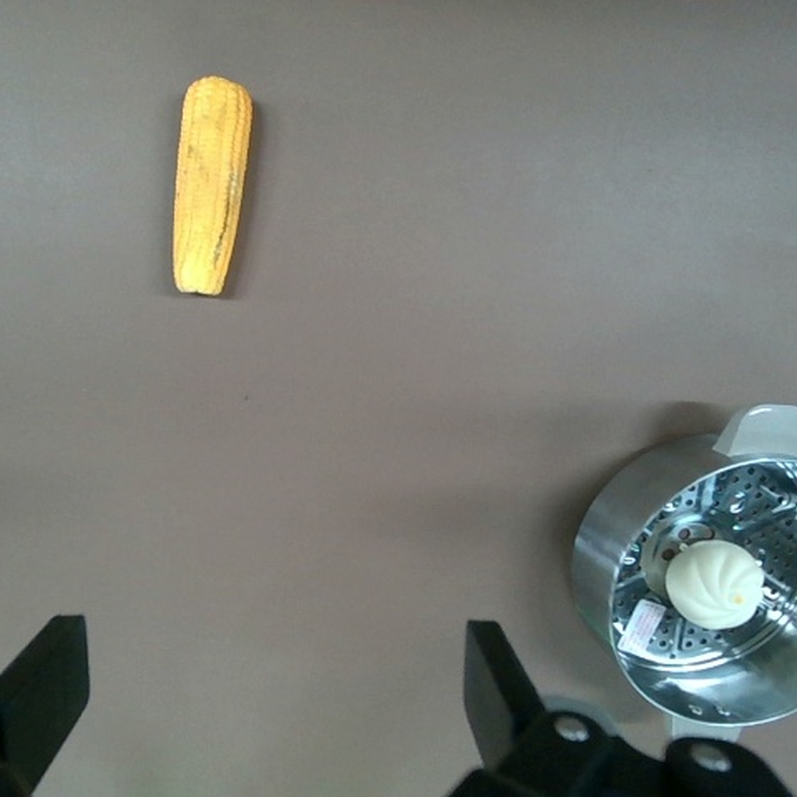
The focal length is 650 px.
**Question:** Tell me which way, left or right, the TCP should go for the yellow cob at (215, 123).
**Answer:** Left

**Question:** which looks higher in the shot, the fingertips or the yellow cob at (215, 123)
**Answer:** The yellow cob at (215, 123)

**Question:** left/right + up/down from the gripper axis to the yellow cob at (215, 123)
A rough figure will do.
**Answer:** 3in left, 9in up

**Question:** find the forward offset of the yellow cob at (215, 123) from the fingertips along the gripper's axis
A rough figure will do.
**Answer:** About 13in

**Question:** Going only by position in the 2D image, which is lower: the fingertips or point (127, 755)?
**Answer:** Point (127, 755)

